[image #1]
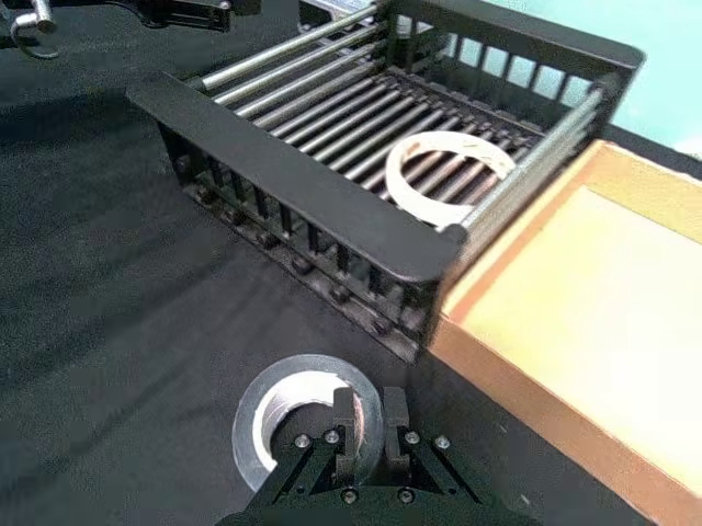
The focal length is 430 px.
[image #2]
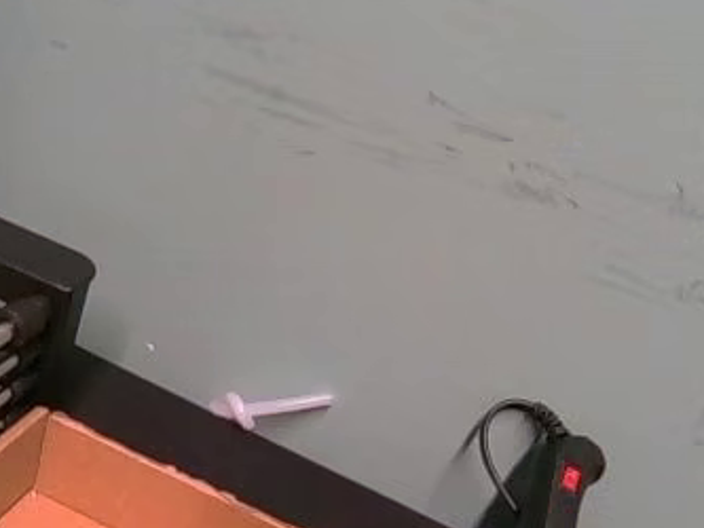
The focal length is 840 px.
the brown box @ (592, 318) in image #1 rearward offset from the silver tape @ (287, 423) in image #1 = 4 cm
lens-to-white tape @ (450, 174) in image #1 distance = 32 cm
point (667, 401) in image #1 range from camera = 22 cm
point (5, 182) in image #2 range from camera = 43 cm
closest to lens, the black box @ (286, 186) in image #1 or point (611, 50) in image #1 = the black box @ (286, 186) in image #1
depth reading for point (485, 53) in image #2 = 35 cm
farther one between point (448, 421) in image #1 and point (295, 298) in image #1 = point (295, 298) in image #1
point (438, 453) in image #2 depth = 40 cm
